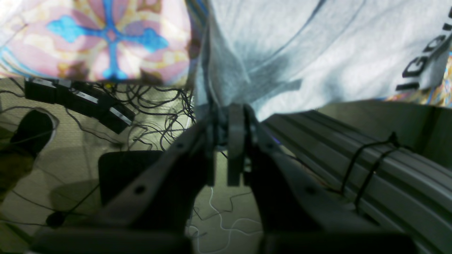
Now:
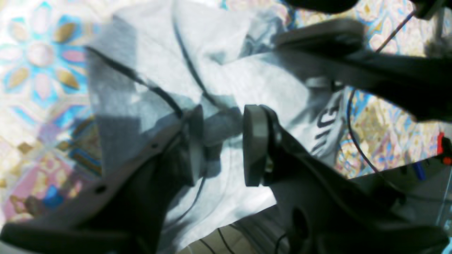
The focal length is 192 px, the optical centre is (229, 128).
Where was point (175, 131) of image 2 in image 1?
on the gripper
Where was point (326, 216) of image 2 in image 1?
on the gripper
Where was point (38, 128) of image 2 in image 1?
out of view
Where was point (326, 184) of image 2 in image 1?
on the gripper
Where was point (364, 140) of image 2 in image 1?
out of view
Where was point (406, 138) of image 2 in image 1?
out of view
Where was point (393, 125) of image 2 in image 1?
out of view
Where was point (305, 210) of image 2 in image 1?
on the gripper
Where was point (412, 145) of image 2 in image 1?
out of view
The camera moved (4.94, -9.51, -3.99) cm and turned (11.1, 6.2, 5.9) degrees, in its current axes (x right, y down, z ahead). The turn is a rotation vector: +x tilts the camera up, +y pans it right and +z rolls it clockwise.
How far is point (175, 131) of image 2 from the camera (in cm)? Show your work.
Match in image 1: it moves with the camera, so can't triangulate
Depth by eye ≈ 9.6 cm
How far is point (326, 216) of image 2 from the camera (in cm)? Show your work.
Match in image 1: it moves with the camera, so can't triangulate
Depth by eye ≈ 6.1 cm
